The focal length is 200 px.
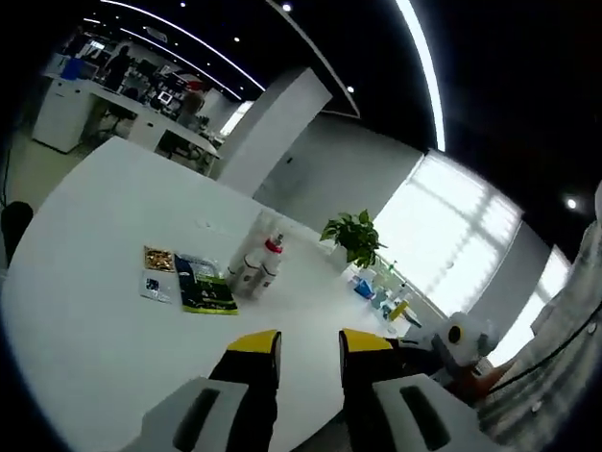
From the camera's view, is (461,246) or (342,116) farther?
(342,116)

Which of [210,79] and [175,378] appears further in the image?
[210,79]

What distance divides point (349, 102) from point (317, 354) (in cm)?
338.7

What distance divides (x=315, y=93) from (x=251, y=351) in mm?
3238

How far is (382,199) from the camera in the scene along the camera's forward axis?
260.4 centimetres

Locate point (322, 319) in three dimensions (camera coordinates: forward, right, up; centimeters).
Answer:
(53.4, 5.9, -26.7)

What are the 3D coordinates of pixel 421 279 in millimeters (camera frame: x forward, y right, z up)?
(2064, 1437, -622)

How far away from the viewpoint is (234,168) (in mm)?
2676

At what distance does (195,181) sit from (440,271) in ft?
8.284

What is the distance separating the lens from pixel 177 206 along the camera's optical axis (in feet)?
1.777

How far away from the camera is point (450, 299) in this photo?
177.3 cm

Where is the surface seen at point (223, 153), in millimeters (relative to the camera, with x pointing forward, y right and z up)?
(2719, -1152, 1083)

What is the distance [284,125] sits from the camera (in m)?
2.679

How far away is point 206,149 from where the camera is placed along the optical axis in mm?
2101

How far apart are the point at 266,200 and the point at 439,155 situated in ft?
9.979

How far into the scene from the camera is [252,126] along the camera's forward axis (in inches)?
98.23

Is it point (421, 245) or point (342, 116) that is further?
point (342, 116)

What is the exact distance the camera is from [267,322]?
1.263 ft

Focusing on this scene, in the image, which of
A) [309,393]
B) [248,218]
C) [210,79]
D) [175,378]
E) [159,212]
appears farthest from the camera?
[210,79]

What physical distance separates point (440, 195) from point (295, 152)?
2652mm

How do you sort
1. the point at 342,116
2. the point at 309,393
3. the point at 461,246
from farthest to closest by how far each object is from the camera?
the point at 342,116 > the point at 461,246 > the point at 309,393

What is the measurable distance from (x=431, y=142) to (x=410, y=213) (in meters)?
1.191

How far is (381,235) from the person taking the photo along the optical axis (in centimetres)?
250.8
